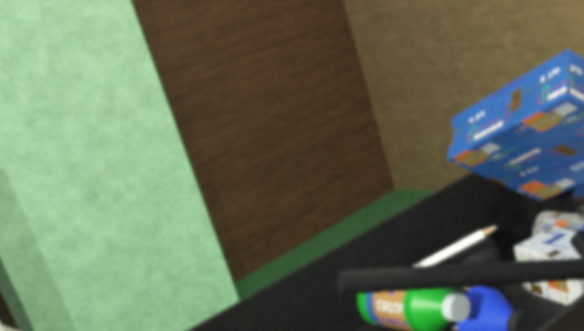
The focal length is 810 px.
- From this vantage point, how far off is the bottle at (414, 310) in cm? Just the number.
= 87
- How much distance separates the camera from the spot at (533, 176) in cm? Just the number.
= 103
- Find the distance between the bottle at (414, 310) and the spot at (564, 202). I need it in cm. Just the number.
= 43
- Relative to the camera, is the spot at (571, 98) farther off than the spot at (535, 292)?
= No.
